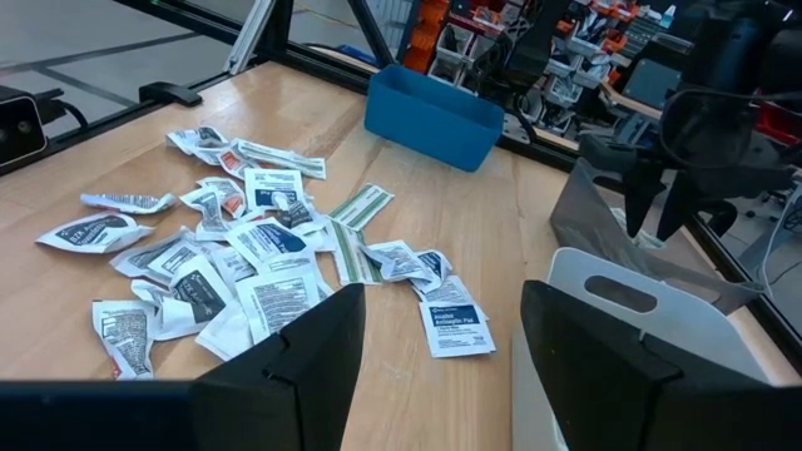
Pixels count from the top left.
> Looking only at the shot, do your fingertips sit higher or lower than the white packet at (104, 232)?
lower
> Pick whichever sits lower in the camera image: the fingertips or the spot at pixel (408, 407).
the spot at pixel (408, 407)
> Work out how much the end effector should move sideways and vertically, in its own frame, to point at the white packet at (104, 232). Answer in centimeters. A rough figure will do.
left by 22 centimeters, then down by 4 centimeters
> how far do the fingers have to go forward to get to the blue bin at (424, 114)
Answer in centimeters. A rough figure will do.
45 centimeters
